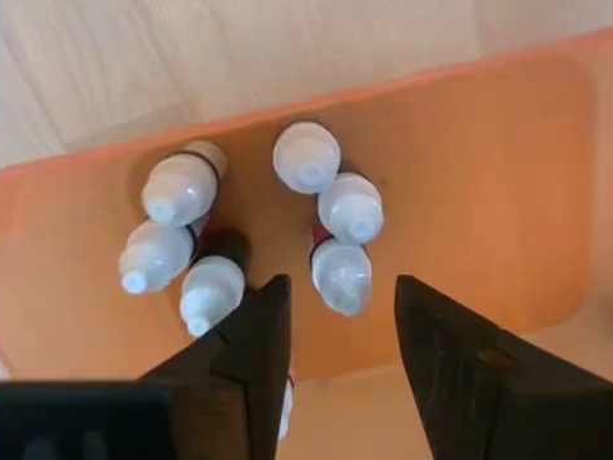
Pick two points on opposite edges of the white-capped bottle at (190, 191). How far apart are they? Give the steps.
True size: about 1.8 cm
Opposite edges: (169, 157), (204, 213)
Apparent size = sqrt((204 - 169)^2 + (213 - 157)^2) = 66 px
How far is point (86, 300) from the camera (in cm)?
15.6
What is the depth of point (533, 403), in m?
0.052
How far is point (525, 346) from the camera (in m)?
0.068
